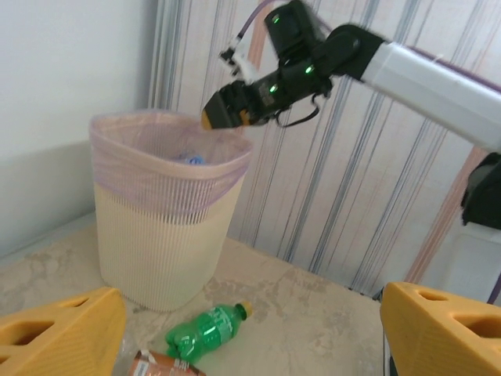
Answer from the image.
The separation between the fingertips and the bin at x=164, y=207 measures 379mm.
The end effector points straight at the green bottle after shifting 88mm left and 336mm down.
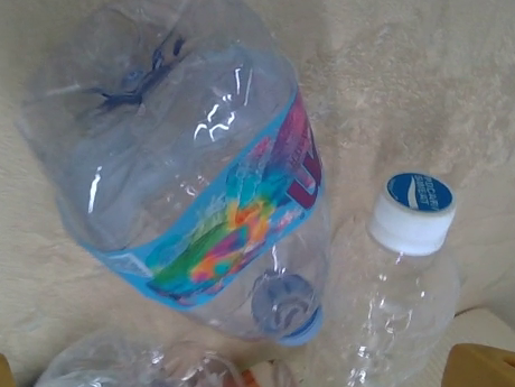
The separation between the fingertips and the bottle at x=394, y=289 measures 124mm.
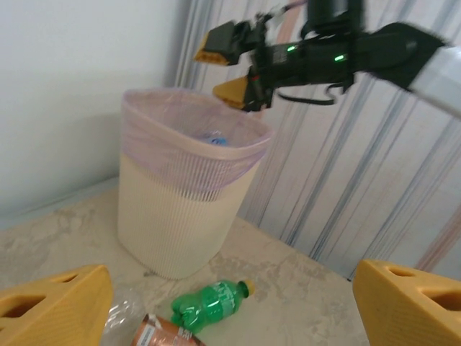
The separation between the fingertips and the bin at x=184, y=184 measures 350mm.
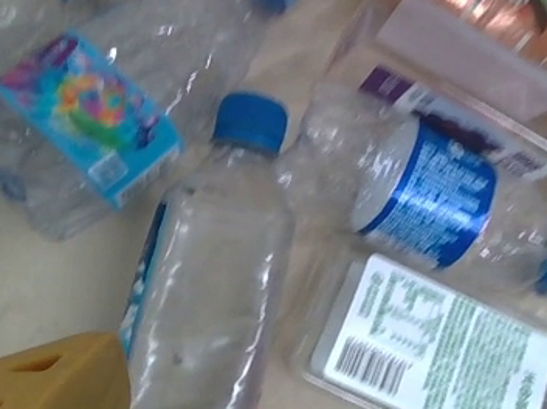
The separation between the fingertips and the white label at x=420, y=349 measures 165mm.
